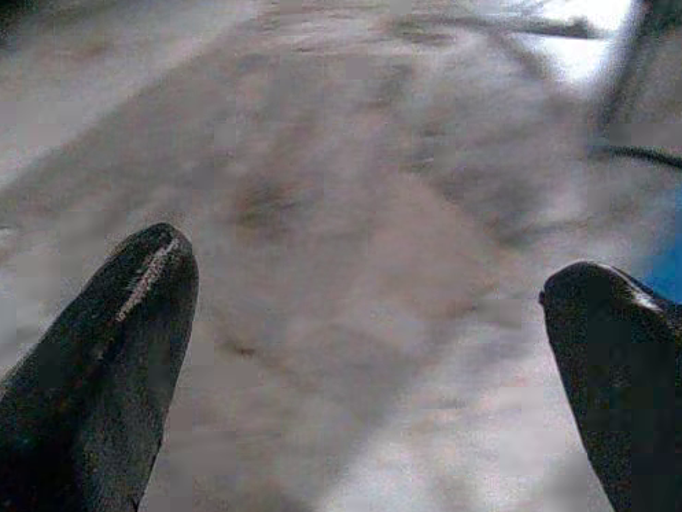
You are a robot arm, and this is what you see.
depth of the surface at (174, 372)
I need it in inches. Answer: Approx. 3.5in
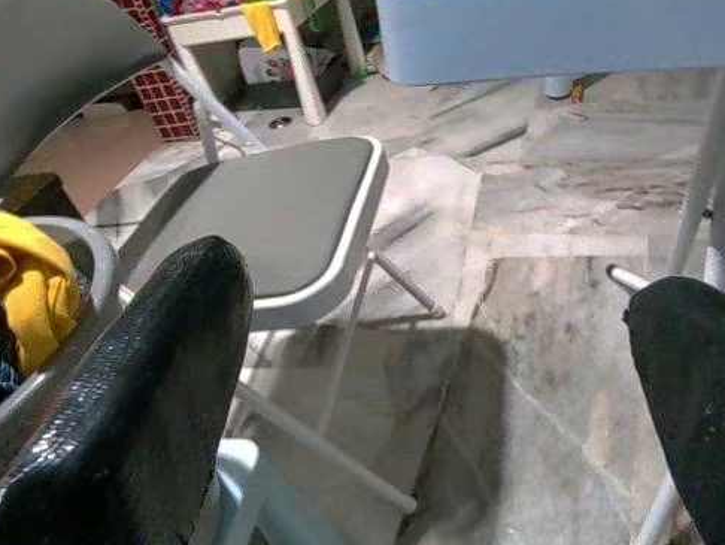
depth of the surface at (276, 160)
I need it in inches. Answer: Approx. 39.1in
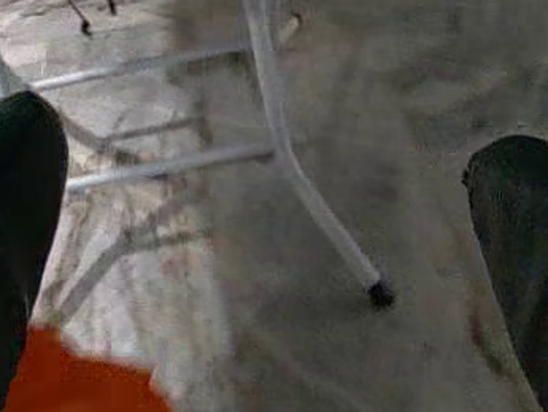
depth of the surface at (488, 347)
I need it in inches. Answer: Approx. 33.6in
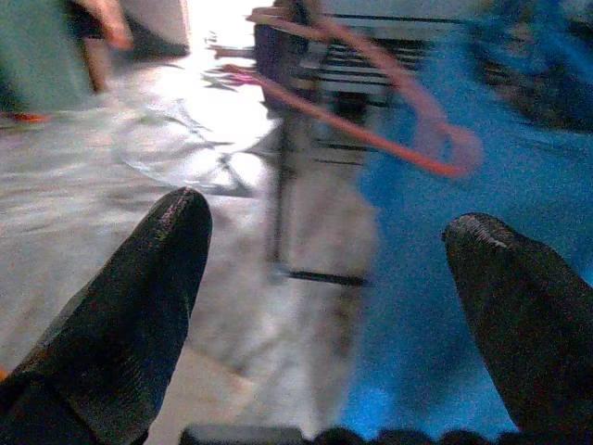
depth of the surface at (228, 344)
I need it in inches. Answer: Approx. 35.1in
